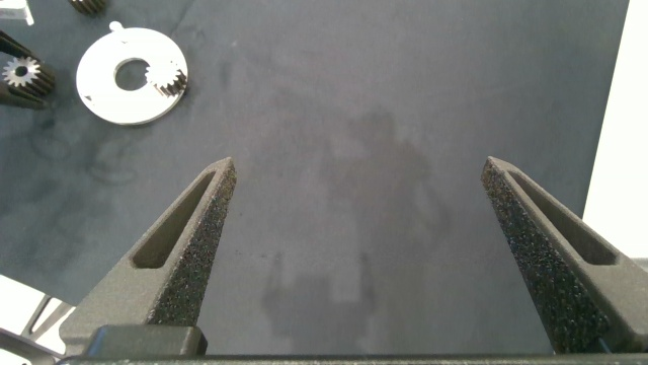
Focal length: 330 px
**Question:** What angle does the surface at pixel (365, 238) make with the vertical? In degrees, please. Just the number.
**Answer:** 90

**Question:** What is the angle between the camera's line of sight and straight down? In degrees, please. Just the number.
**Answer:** 14

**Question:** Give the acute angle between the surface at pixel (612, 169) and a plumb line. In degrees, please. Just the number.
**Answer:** 89

